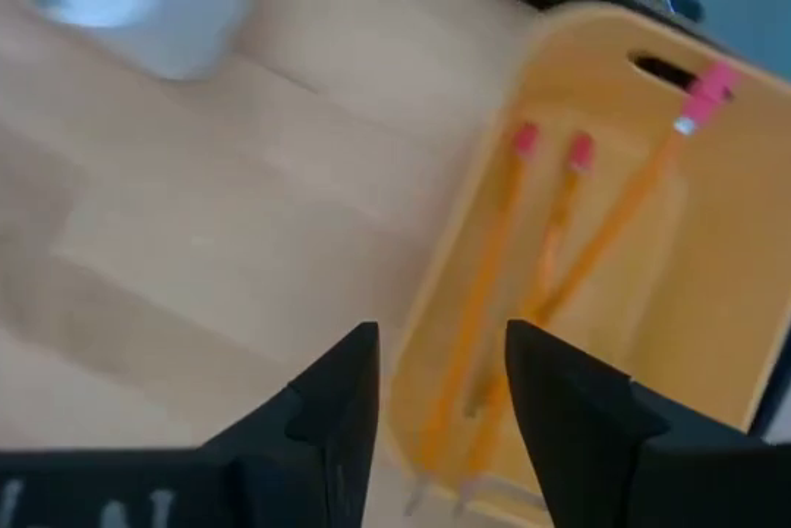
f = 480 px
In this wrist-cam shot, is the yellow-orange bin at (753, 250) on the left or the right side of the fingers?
Confirmed: right.
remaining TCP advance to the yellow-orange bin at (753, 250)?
About 11.0 cm along the axis.
